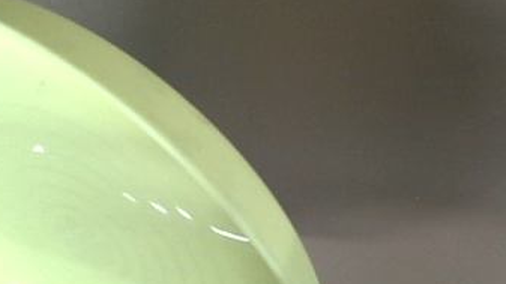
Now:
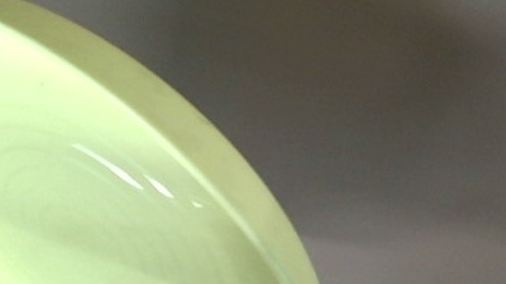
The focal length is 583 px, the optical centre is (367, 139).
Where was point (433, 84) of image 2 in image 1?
[252, 68]
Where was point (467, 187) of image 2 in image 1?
[314, 164]
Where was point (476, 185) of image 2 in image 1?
[322, 162]
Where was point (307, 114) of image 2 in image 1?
hidden
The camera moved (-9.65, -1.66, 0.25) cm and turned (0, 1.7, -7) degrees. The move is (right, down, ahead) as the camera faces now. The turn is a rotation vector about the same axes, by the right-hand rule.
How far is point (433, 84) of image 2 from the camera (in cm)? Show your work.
In image 1: (252, 68)
Lens distortion: small
Corrected for the turn = (252, 68) rotated by (0, -1.7, 7) degrees = (244, 53)
Disparity in x = 244 - 433 = -189 px
Pixels from centre = 244 - 367 = -123 px
Depth = (focal length · move right - pixels from centre · move ahead) / disparity = (583 · (-9.65) - (-123) · 0.25) / (-189) = (-5625.95 - (-30.75)) / (-189) = -5595.2 / (-189) = 29.6 cm
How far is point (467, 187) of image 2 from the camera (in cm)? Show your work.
In image 1: (314, 164)
Lens distortion: small
Corrected for the turn = (314, 164) rotated by (0, -1.7, 7) degrees = (294, 156)
Disparity in x = 294 - 467 = -173 px
Pixels from centre = 294 - 367 = -73 px
Depth = (focal length · move right - pixels from centre · move ahead) / disparity = (583 · (-9.65) - (-73) · 0.25) / (-173) = (-5625.95 - (-18.25)) / (-173) = -5607.7 / (-173) = 32.4 cm
